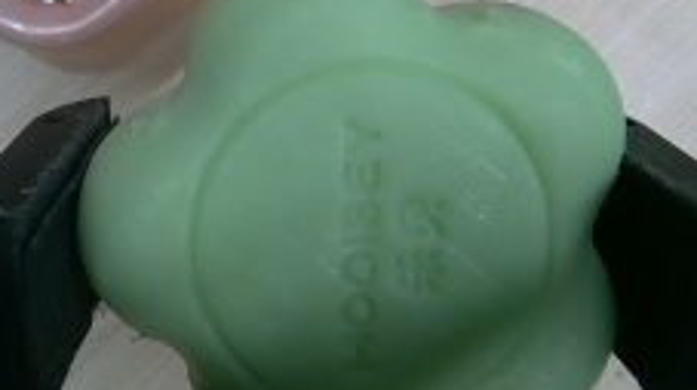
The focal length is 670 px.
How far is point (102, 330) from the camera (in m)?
0.160
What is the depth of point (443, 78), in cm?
6.9
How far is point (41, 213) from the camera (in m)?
0.072
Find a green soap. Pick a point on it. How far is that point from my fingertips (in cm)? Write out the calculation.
Where the fingertips would meet: pixel (327, 146), depth ≈ 11.4 cm
Green soap: pixel (339, 201), depth ≈ 7.1 cm
Ahead = object depth - fingertip depth = 7.1 - 11.4 = -4.3 cm
Right of the fingertips ≈ -0.2 cm
Down from the fingertips ≈ 0.3 cm
Straight-line distance = √(ahead² + right² + down²) = √((-4.3)² + (-0.2)² + 0.3²) = 4.3 cm
